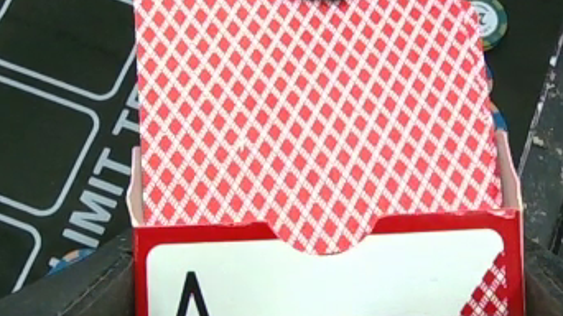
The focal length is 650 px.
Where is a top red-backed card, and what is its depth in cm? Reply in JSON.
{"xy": [307, 117], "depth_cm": 11.4}
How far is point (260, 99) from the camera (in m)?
0.114
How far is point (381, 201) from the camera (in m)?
0.109
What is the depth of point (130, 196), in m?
0.109
